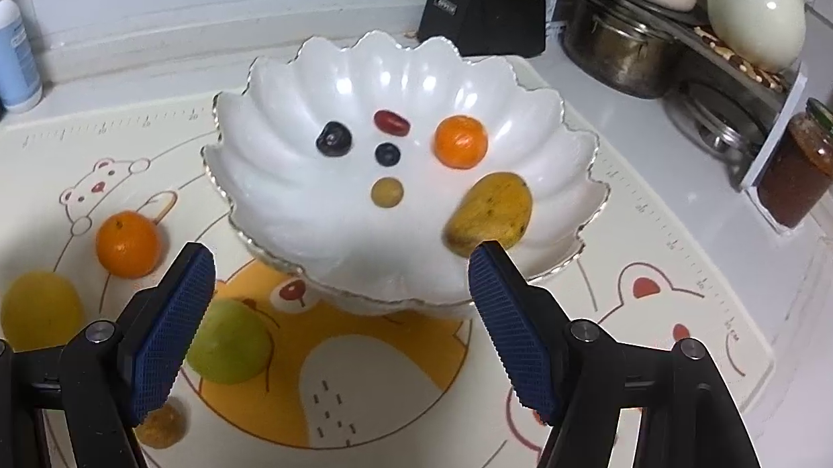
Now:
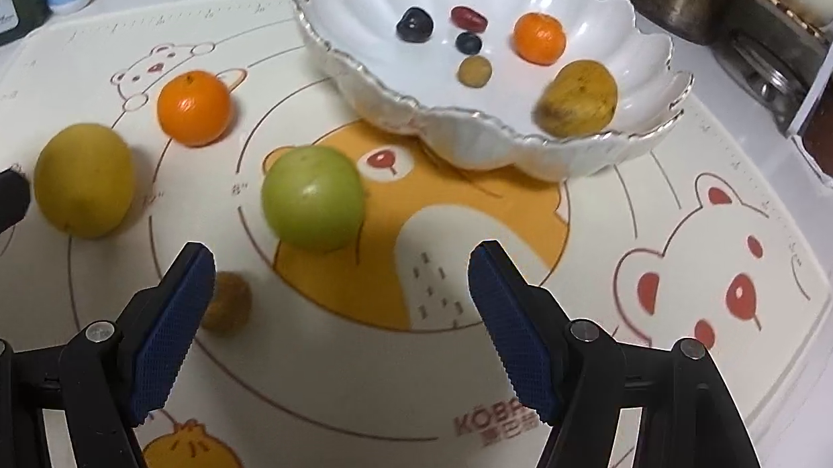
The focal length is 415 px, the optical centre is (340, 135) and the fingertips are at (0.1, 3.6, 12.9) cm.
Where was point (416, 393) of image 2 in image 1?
out of view
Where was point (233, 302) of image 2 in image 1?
[163, 428]
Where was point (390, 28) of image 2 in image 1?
[311, 142]
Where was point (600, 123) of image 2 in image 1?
[505, 247]
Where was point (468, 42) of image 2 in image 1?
[387, 154]
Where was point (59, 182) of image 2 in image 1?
[18, 332]
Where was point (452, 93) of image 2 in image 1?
[364, 217]
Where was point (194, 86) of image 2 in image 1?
[124, 231]
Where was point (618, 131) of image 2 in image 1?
[531, 244]
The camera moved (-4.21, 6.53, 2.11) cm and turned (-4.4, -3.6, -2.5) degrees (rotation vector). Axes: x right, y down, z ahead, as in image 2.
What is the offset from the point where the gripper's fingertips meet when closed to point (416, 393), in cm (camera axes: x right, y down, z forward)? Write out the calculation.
Match in image 1: out of view, so can't triangulate
Depth by eye ≈ 14.2 cm
Right of the camera ≈ 3.1 cm
Down from the camera ≈ 10.4 cm
From the fingertips = (right, down, depth) - fingertips = (3.1, 10.4, 14.2) - (0.1, 3.6, 12.9) = (3.0, 6.8, 1.3) cm
Between the fingers? no
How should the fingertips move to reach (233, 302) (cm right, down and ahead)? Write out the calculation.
Match in image 1: (163, 428)
Lens distortion: too large to triangulate
Depth by eye ≈ 15.1 cm
Right of the camera ≈ -4.2 cm
Down from the camera ≈ 6.6 cm
From the fingertips = (right, down, depth) - fingertips = (-4.2, 6.6, 15.1) - (0.1, 3.6, 12.9) = (-4.3, 3.0, 2.2) cm
Between the fingers? no
